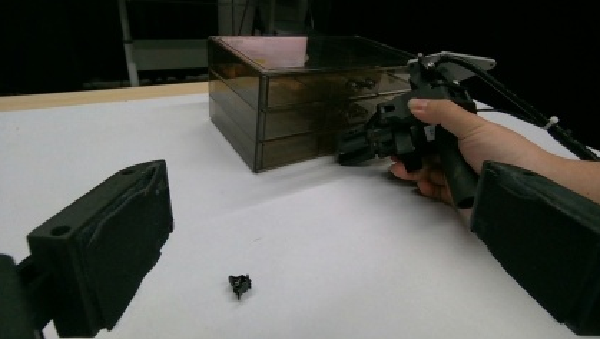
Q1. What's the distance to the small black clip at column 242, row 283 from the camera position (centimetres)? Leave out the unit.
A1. 20.4

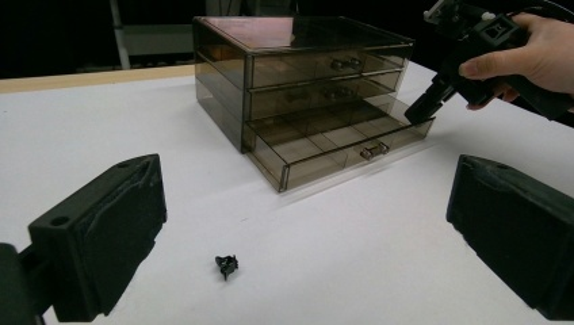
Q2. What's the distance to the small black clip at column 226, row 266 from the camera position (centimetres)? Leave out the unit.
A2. 19.2

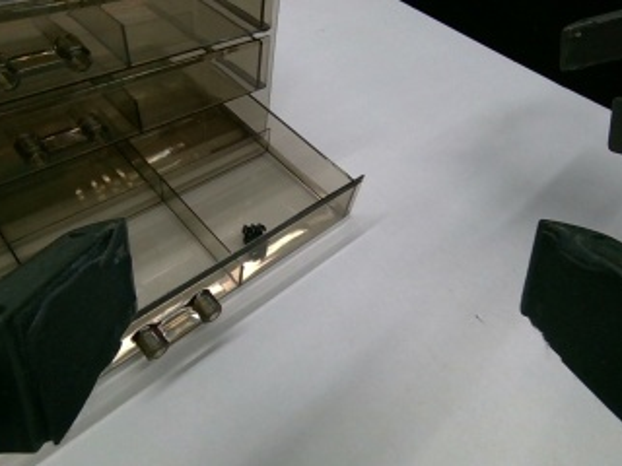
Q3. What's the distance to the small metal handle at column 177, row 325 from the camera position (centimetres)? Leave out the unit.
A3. 16.4

